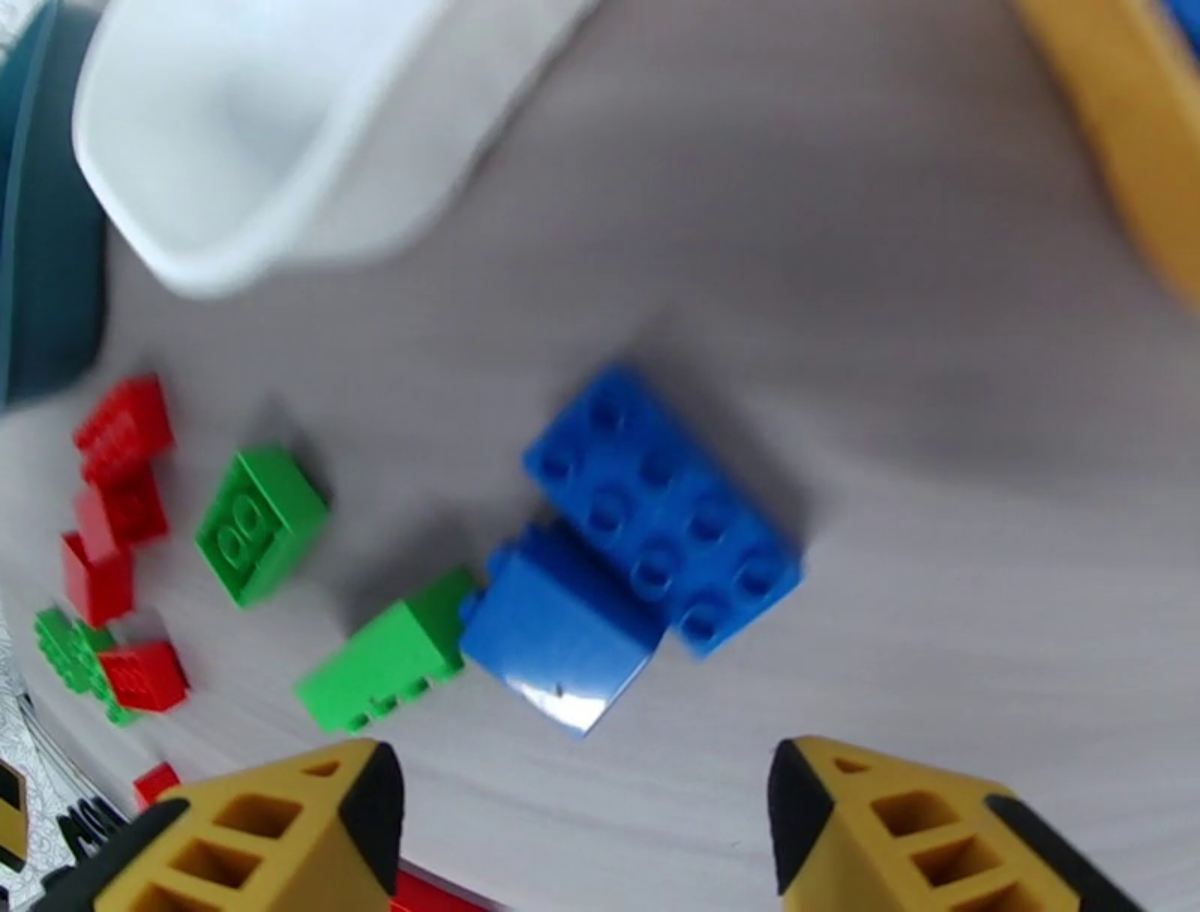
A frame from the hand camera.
<question>The blue brick at column 623, row 470 narrower than 4.7cm?</question>
<answer>Yes</answer>
<question>On the screen, which way vertically is the white bin at column 255, row 137 from the blue brick at column 623, row 470? Up or down?</question>
<answer>up</answer>
<question>With the blue brick at column 623, row 470 as the reference, is the white bin at column 255, row 137 to its left or right in the image?</question>
<answer>left</answer>
<question>To bring the green lego at column 264, row 518 to the blue brick at column 623, row 470, should the robot move it toward the left or the right side of the image?</question>
<answer>right</answer>
<question>If someone slid the green lego at column 264, row 518 over to the white bin at column 255, row 137, would it travel up or down in the frame?</question>
<answer>up</answer>
